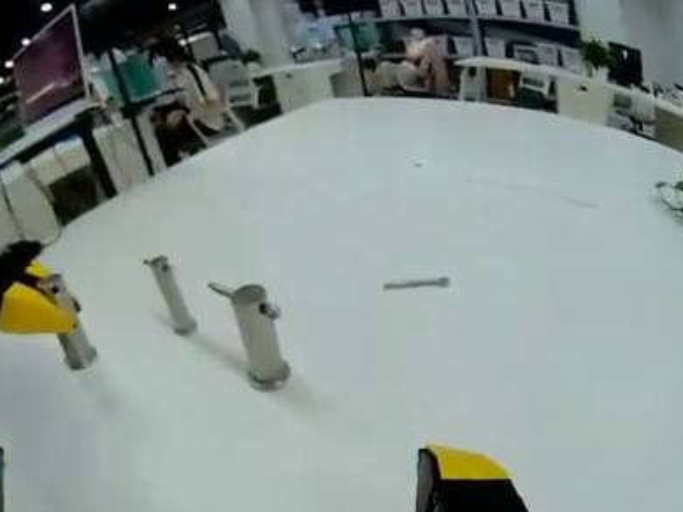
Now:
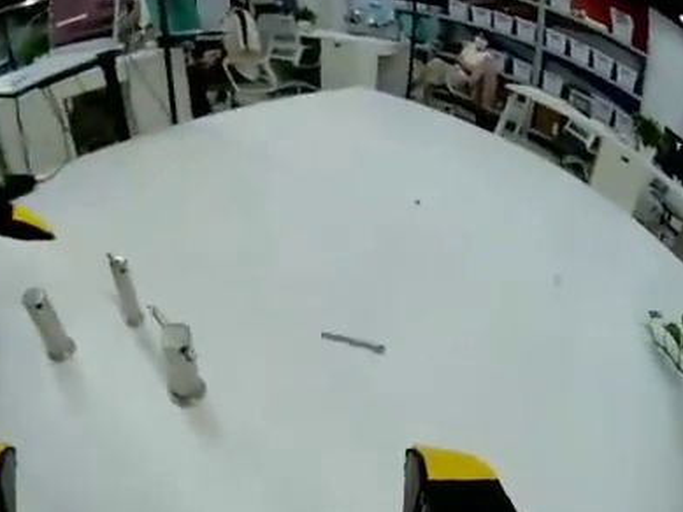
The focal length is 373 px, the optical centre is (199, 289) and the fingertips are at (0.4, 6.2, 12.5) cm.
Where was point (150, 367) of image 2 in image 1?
[217, 364]
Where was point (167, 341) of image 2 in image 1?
[240, 307]
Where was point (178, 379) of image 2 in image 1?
[258, 360]
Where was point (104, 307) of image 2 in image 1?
[149, 327]
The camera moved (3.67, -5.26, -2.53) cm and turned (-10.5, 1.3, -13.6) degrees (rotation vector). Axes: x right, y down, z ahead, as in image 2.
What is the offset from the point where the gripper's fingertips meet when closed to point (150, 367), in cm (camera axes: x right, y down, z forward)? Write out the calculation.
Match in image 1: (217, 364)
Lens distortion: small
Corrected for the turn = (217, 364) rotated by (10.5, -1.3, 13.6) degrees = (199, 296)
Parallax in y = 296 - 367 = -71 px
Pixels from centre = 296 - 289 = 7 px
Depth = (focal length * move down - pixels from centre * move ahead) / parallax = (373 * (-5.26) - 7 * (-2.53)) / (-71) = (-1961.98 - (-17.71)) / (-71) = -1944.27 / (-71) = 27.4 cm
Right of the camera ≈ -3.7 cm
Down from the camera ≈ 5.9 cm
From the fingertips = (right, down, depth) - fingertips = (-3.7, 5.9, 27.4) - (0.4, 6.2, 12.5) = (-4.1, -0.3, 14.9) cm
Would closing now pinch that exact spot? no
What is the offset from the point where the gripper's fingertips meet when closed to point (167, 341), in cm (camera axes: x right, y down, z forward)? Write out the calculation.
Match in image 1: (240, 307)
Lens distortion: small
Corrected for the turn = (240, 307) rotated by (10.5, -1.3, 13.6) degrees = (234, 247)
Parallax in y = 247 - 341 = -94 px
Pixels from centre = 247 - 289 = -42 px
Depth = (focal length * move down - pixels from centre * move ahead) / parallax = (373 * (-5.26) - (-42) * (-2.53)) / (-94) = (-1961.98 - 106.26) / (-94) = -2068.24 / (-94) = 22.0 cm
Right of the camera = (x - centre x) * depth / focal length = (167 - 199) * 22.0 / 373 = -1.9 cm
Down from the camera = (y - centre y) * depth / focal length = (341 - 289) * 22.0 / 373 = 3.1 cm
From the fingertips = (right, down, depth) - fingertips = (-1.9, 3.1, 22.0) - (0.4, 6.2, 12.5) = (-2.3, -3.1, 9.5) cm
Would closing now pinch that exact spot? no
